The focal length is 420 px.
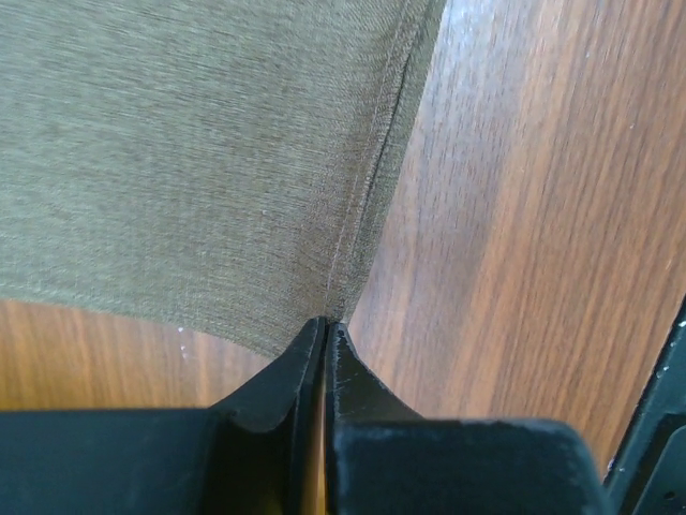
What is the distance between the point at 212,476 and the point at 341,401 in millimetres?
46

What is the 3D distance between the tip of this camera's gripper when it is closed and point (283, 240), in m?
0.050

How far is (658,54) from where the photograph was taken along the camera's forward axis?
158mm

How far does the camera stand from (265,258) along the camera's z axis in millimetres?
182

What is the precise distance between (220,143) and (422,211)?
8.7 cm

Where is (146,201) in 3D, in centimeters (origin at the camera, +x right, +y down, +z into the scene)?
(-8.4, -2.5, 17.1)

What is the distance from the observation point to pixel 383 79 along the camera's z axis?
155 millimetres

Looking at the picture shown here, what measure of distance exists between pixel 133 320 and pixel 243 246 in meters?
0.065

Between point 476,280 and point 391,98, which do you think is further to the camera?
point 476,280

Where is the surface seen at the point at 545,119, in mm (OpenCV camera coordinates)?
(78, -56, 165)

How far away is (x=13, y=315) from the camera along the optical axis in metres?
0.189

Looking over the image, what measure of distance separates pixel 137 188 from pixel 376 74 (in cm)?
10.5

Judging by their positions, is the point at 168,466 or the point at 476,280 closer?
the point at 168,466

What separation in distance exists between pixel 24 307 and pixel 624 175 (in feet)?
0.888

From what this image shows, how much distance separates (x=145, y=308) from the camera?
0.188 meters

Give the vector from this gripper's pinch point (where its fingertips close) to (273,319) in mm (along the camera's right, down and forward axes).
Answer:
(-27, 2, 43)

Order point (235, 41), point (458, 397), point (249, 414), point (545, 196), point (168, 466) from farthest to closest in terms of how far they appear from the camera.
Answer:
point (458, 397)
point (545, 196)
point (235, 41)
point (249, 414)
point (168, 466)

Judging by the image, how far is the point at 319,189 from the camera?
6.74 inches

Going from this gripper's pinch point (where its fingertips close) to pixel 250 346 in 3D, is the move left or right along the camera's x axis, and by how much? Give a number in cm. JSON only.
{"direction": "left", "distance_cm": 3.9}

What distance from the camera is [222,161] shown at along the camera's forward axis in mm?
167

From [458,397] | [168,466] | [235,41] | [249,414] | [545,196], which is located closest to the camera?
[168,466]

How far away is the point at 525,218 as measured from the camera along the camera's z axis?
0.181 metres

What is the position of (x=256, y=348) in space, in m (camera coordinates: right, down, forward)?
(-0.044, 0.041, 0.197)

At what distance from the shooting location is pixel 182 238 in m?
0.177

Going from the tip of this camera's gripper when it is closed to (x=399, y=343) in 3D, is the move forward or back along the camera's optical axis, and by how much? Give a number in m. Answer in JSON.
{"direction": "forward", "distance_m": 0.054}

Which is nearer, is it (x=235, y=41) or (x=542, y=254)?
(x=235, y=41)

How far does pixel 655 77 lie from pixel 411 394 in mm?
173
